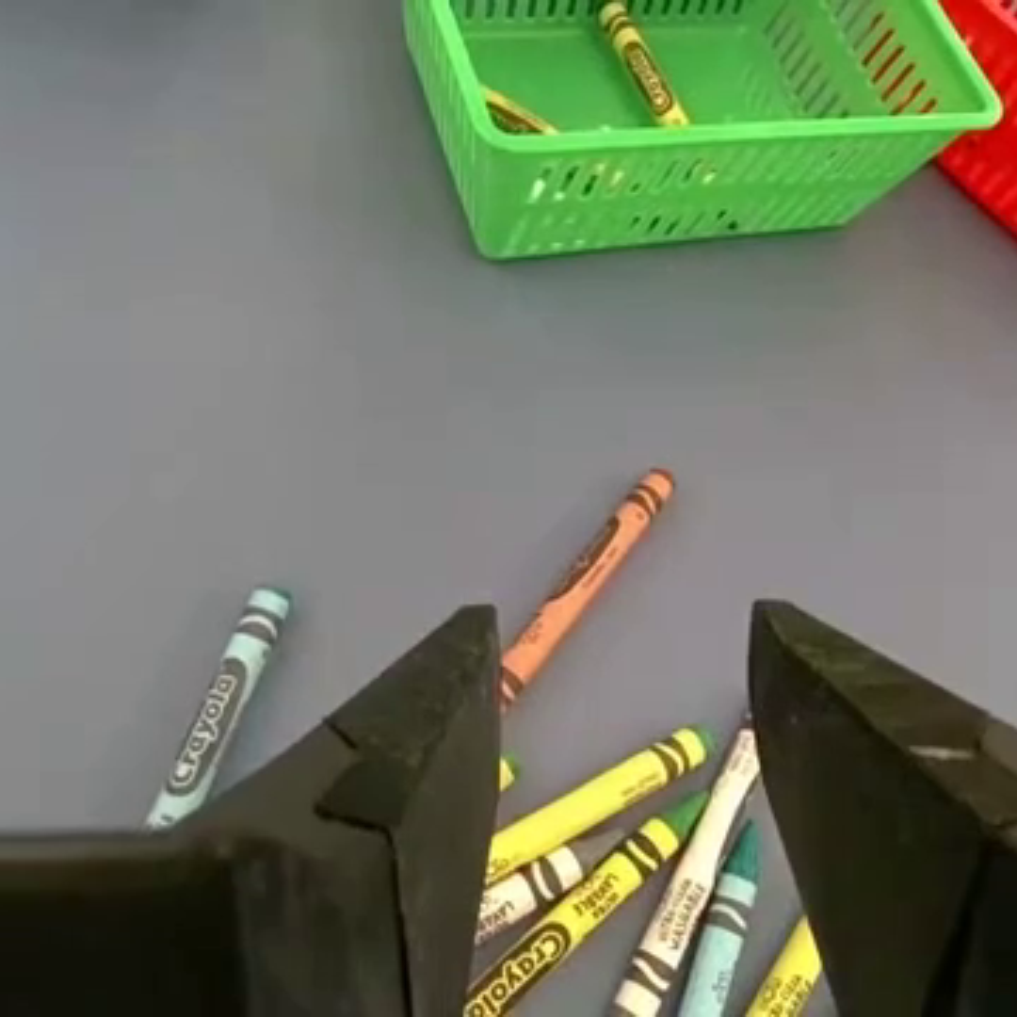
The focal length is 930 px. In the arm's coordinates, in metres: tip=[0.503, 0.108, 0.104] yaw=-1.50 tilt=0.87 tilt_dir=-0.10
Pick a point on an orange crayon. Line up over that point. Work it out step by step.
Orange crayon: pixel (580, 577)
Where the gripper would land: (488, 811)
Offset right in the image ≈ 0.020 m
Offset up in the image ≈ 0.053 m
Image right, in the arm's axes = (cos(yaw), sin(yaw)) = (cos(-1.50), sin(-1.50)) = (0.071, -0.997)
Image up, in the arm's axes = (-sin(yaw), cos(yaw)) = (0.997, 0.071)
Move = offset right * image right + offset up * image up = 0.020 * (0.071, -0.997) + 0.053 * (0.997, 0.071) = (0.054, -0.016) m
Goal = tip + move = (0.503, 0.108) + (0.054, -0.016) = (0.557, 0.092) m
Distance to move = sqrt(0.054^2 + (-0.016)^2) = 0.056 m
Lined up before the move (within 0.02 m)? 0.056 >= 0.02, so no
